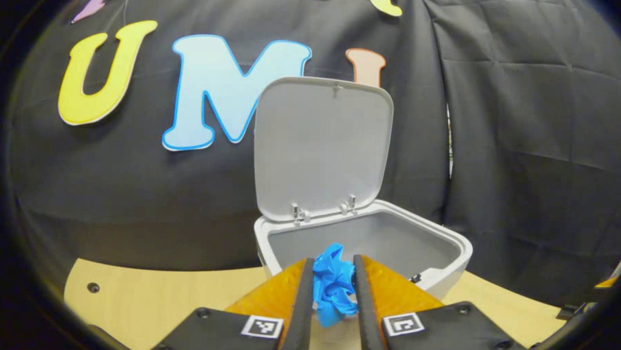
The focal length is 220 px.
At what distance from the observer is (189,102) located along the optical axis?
45.7 centimetres

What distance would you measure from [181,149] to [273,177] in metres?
0.344

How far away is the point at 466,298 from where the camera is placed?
364mm

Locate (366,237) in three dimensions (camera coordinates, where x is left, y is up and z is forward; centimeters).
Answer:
(-10.0, -13.0, 37.4)

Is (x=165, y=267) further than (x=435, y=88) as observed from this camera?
No

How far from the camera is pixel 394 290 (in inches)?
3.37

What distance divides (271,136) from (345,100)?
0.401 ft

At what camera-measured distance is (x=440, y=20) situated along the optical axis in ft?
2.558

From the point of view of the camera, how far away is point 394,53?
2.531 ft

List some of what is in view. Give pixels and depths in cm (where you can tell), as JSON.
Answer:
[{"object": "wooden worktop", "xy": [160, 304]}, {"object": "blue crumpled paper", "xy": [331, 283], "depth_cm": 11.9}, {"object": "grey desktop garbage bin", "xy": [433, 256]}]

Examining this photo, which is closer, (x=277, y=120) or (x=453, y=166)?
(x=277, y=120)

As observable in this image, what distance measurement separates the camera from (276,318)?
0.065 m

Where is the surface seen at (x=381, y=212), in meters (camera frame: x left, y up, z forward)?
(-0.123, -0.076, 0.362)

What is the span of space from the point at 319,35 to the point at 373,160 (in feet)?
1.811

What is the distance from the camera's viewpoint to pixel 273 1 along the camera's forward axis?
1.540ft

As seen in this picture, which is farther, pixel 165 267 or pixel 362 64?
pixel 362 64

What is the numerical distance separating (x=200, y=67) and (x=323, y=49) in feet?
1.287

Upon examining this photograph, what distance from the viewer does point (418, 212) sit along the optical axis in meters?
0.846
